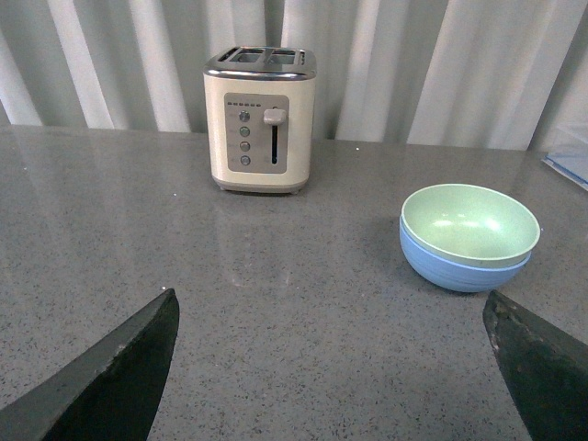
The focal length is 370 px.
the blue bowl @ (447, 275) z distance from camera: 35 cm
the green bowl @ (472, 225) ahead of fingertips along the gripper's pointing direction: 30 cm
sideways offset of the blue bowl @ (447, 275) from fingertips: right: 14 cm
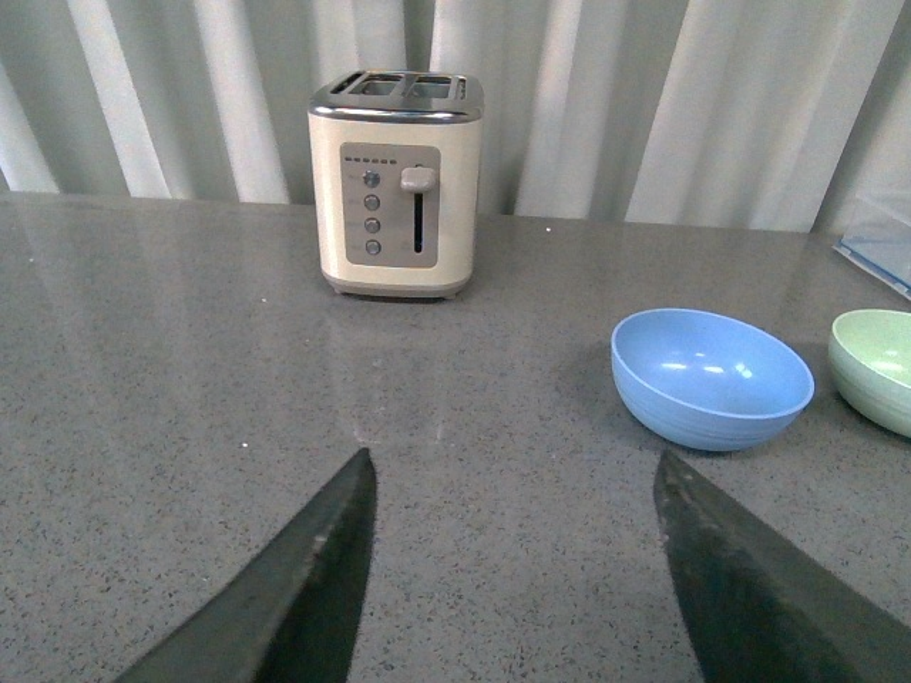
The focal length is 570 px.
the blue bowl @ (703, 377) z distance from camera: 44 cm
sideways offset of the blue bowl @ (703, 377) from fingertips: right: 18 cm
